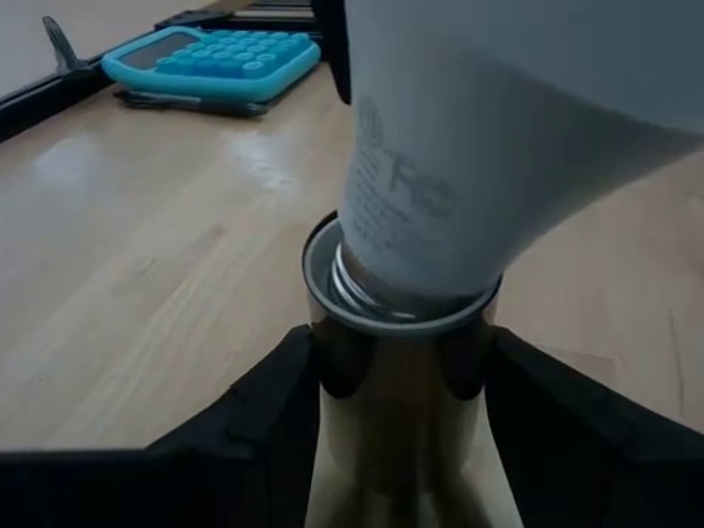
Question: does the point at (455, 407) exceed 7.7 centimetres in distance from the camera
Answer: yes

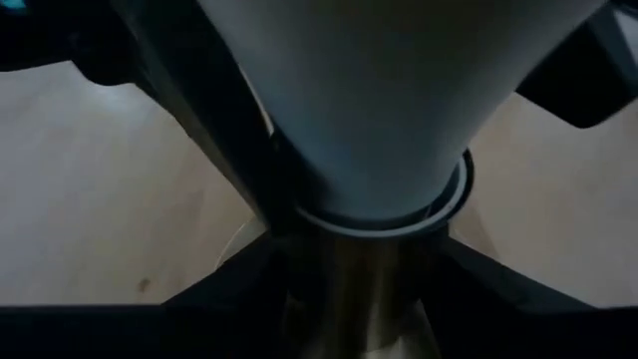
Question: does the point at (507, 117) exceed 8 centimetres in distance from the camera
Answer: yes

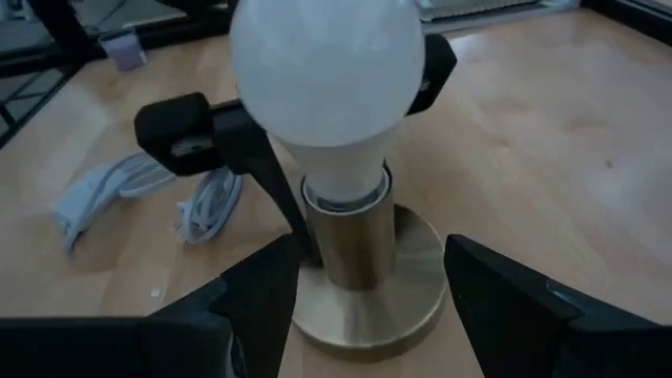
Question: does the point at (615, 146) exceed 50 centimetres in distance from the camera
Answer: no

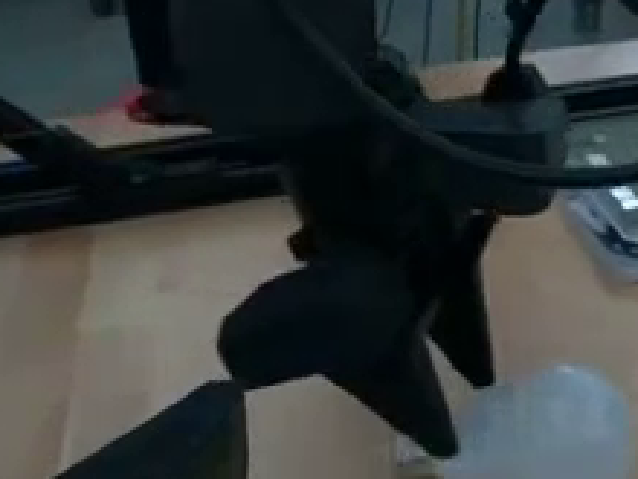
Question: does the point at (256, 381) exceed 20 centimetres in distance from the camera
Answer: yes

